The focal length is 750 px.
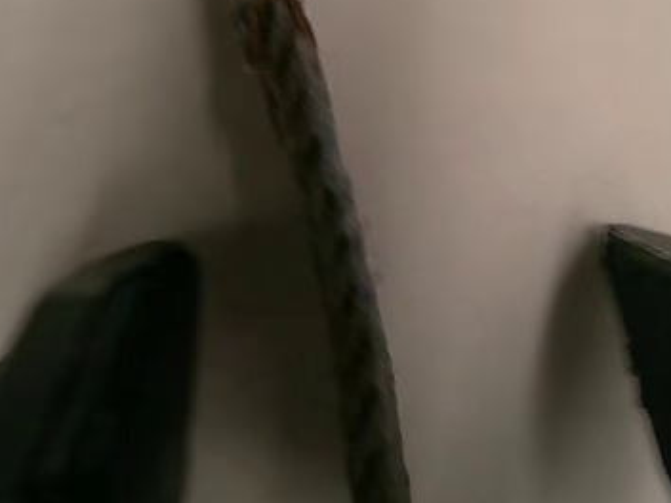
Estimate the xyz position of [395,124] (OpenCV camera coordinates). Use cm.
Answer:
(0.8, -1.7, 10.1)

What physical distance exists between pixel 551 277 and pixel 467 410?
21 millimetres

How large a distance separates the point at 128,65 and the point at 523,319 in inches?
2.40

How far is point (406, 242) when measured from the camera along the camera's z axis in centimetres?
9.9

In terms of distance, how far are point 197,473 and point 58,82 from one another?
51 millimetres

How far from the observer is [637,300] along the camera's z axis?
8.8 centimetres

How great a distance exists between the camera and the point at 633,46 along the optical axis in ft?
0.354

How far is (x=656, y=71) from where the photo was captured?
108mm

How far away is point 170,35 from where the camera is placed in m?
0.094

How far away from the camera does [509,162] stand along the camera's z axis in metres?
0.103

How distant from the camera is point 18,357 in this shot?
2.69 inches

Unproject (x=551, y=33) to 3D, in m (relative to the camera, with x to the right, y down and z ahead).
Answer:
(0.031, -0.032, 0.106)

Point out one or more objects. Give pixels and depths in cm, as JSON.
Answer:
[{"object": "strap", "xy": [321, 202], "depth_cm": 7.2}]

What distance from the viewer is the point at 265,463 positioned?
91 mm
